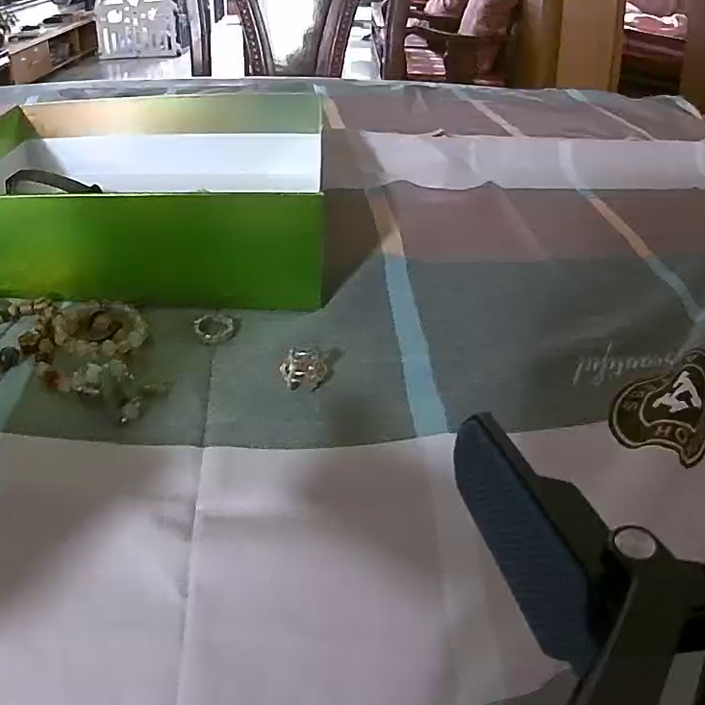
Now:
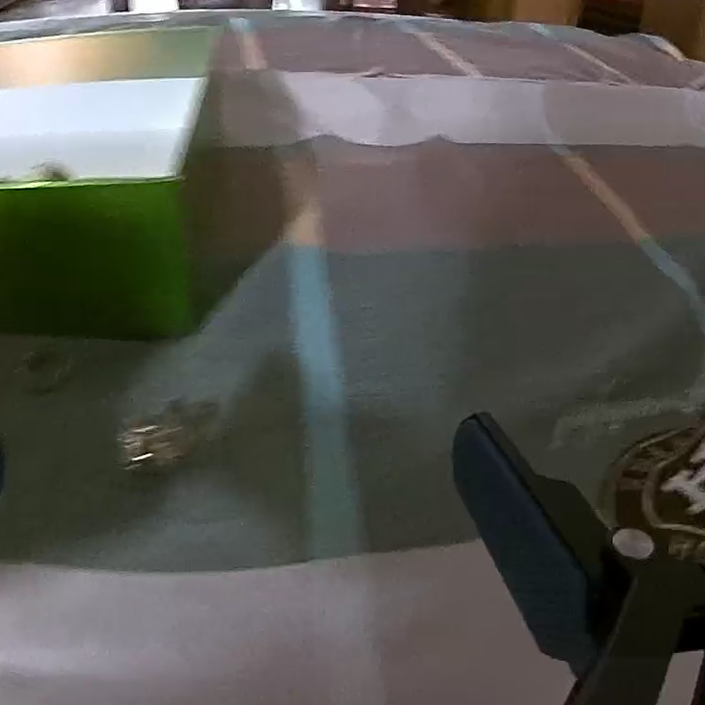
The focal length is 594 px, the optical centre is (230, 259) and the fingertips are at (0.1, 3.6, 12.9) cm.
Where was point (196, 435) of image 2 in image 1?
[330, 369]
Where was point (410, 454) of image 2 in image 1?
[475, 380]
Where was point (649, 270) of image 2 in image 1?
[650, 276]
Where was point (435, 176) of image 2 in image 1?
[487, 211]
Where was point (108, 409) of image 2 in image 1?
[266, 353]
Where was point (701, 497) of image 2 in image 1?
[677, 404]
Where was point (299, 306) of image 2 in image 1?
[392, 293]
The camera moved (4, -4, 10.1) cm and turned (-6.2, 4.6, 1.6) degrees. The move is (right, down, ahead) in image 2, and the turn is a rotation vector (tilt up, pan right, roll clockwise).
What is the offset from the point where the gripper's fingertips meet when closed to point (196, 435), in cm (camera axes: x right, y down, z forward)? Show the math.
Match in image 1: (330, 369)
Lens distortion: small
Without the rotation = (330, 369) rotated by (6.2, -4.6, -1.6) degrees = (283, 301)
Parallax in y = 301 − 435 = -134 px
Pixels from centre = 301 − 259 = 42 px
Depth = (focal length × move down − pixels from centre × move ahead) / parallax = (594 × (-4) − 42 × 10.1) / (-134) = (-2376 − 424.2) / (-134) = -2800.2 / (-134) = 20.9 cm
Right of the camera ≈ -1.2 cm
Down from the camera ≈ 6.4 cm
Offset = (right, down, depth) − fingertips = (-1.2, 6.4, 20.9) − (0.1, 3.6, 12.9) = (-1.3, 2.8, 8.0) cm
Would the fingertips close on that exact spot? no
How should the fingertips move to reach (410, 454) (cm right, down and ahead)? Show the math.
Match in image 1: (475, 380)
Lens distortion: significant, but it mostly cancels in the depth
Without the rotation = (475, 380) rotated by (6.2, -4.6, -1.6) degrees = (420, 306)
Parallax in y = 306 − 454 = -148 px
Pixels from centre = 306 − 259 = 47 px
Depth = (focal length × move down − pixels from centre × move ahead) / parallax = (594 × (-4) − 47 × 10.1) / (-148) = (-2376 − 474.7) / (-148) = -2850.7 / (-148) = 19.3 cm
Right of the camera ≈ 6.3 cm
Down from the camera ≈ 6.8 cm
Offset = (right, down, depth) − fingertips = (6.3, 6.8, 19.3) − (0.1, 3.6, 12.9) = (6.2, 3.2, 6.4) cm
Would the fingertips close on that exact spot? no
